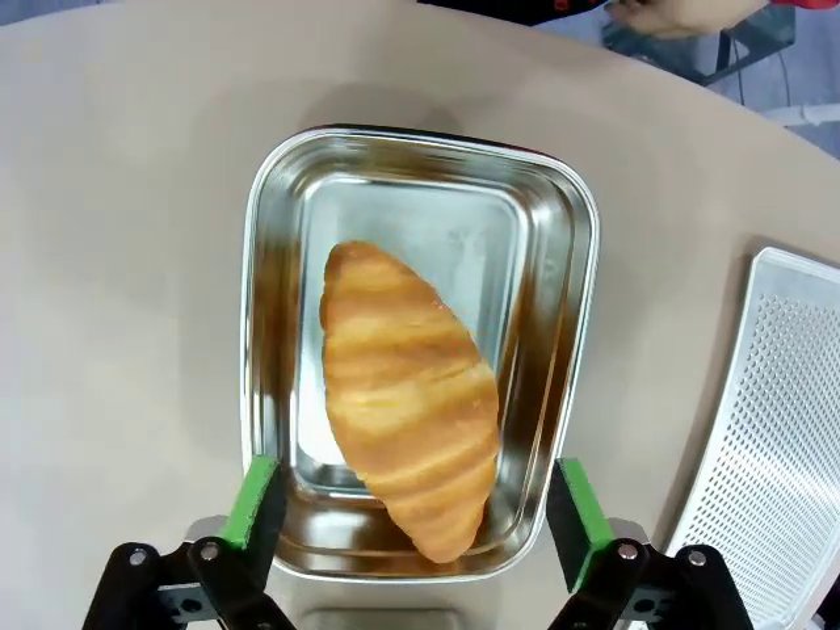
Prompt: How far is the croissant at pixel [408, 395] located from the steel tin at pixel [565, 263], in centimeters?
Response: 8.0

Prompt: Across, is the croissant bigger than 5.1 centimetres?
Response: yes

